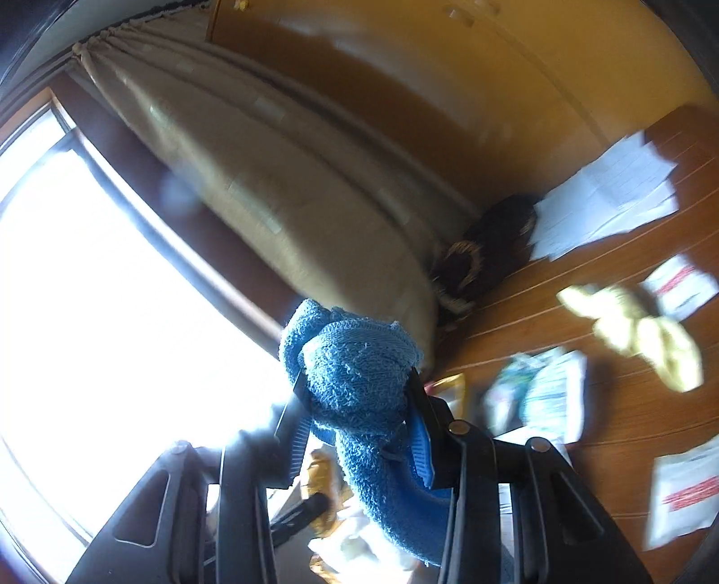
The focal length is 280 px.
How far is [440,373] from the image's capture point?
45.0 centimetres

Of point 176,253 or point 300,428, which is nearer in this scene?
point 300,428

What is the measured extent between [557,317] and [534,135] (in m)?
0.409

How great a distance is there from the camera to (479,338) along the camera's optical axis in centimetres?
42.4

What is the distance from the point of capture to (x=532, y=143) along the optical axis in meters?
0.435

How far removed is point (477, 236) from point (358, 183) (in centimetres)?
28.8

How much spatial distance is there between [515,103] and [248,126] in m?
0.553

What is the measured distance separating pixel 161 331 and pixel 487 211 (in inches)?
33.08

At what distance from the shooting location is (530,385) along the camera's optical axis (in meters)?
0.245

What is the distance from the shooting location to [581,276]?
11.38 inches

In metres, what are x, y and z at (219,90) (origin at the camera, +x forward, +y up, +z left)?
(0.440, 0.498, 0.328)

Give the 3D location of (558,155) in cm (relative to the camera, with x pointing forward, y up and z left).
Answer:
(41.6, 31.6, -42.8)

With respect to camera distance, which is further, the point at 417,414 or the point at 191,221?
the point at 191,221

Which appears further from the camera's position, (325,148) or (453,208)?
(453,208)

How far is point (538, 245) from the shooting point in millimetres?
429

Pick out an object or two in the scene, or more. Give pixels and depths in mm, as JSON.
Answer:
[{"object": "twisted blue towel", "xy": [360, 385], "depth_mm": 101}]

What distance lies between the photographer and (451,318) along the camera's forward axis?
522mm

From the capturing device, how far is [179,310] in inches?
20.70
